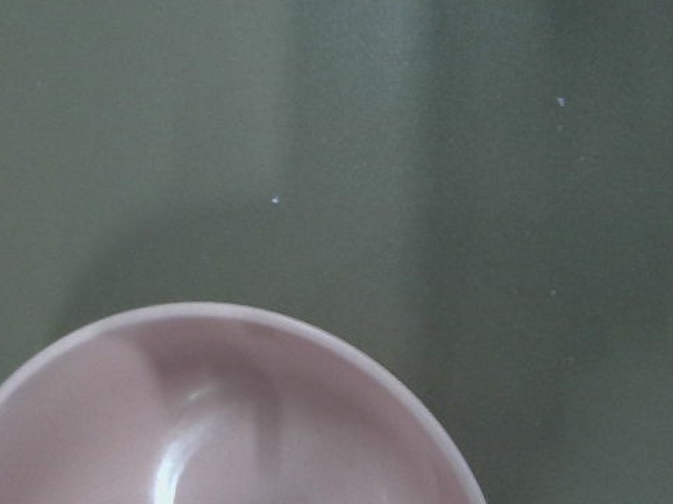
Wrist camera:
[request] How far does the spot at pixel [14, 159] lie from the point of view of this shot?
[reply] approx. 21.1 centimetres
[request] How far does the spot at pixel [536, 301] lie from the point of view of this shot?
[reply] approx. 18.7 centimetres
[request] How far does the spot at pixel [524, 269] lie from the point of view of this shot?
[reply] approx. 18.7 centimetres
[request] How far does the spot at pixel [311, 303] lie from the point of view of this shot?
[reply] approx. 19.6 centimetres
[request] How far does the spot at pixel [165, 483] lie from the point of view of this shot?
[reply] approx. 19.8 centimetres
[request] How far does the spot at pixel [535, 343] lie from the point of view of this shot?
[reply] approx. 18.6 centimetres
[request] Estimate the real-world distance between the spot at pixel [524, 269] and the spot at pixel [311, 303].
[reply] approx. 6.5 centimetres
